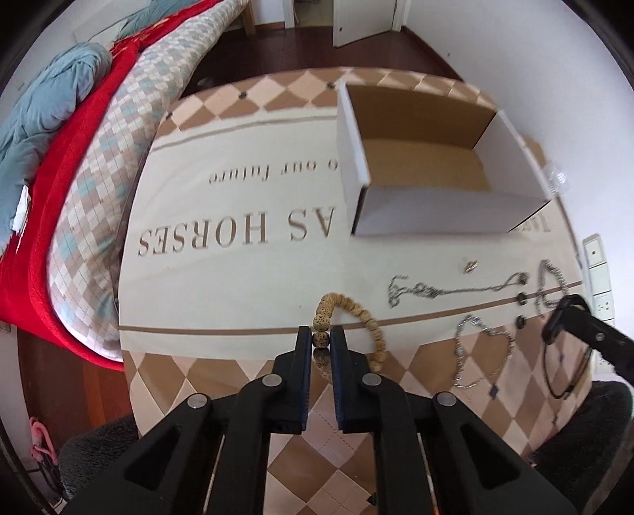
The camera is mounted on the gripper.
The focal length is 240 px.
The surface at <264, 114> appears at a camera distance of 24.6 cm.
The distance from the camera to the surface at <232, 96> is 26.1 cm.
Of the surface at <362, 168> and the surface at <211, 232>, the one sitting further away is the surface at <211, 232>.
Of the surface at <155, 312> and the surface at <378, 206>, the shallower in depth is the surface at <378, 206>.
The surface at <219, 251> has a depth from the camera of 19.9 cm.
